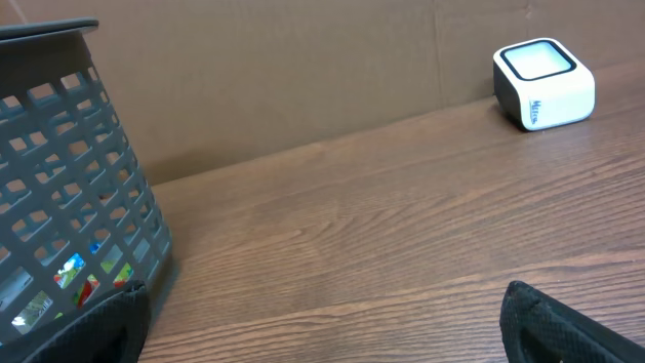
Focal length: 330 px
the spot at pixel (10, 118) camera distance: 22 centimeters
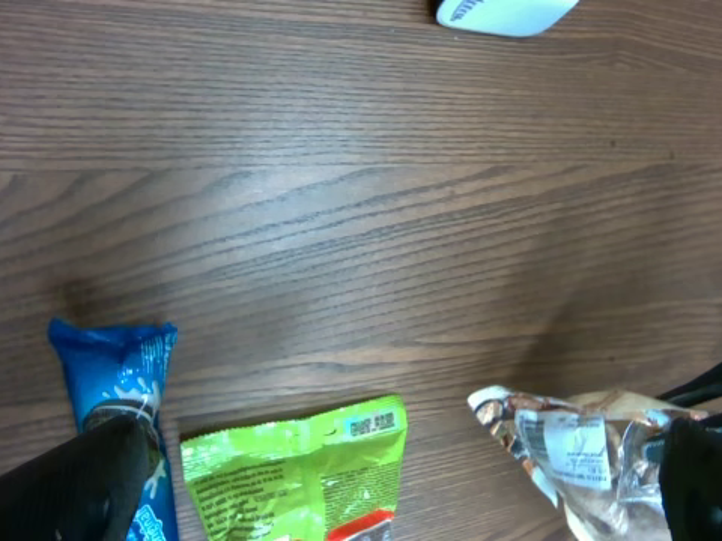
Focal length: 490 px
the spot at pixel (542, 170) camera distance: 37 centimeters
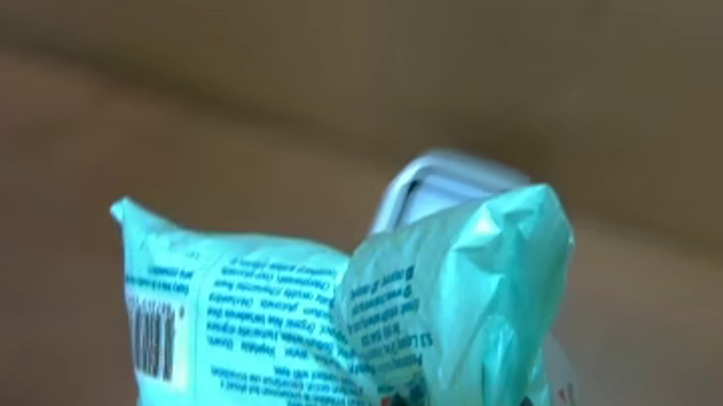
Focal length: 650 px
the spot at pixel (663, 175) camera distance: 42 centimeters
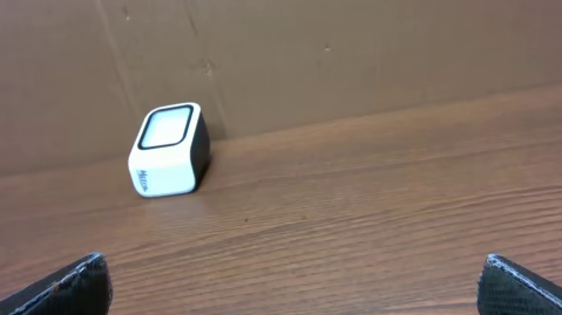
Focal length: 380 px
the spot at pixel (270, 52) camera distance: 59 centimeters
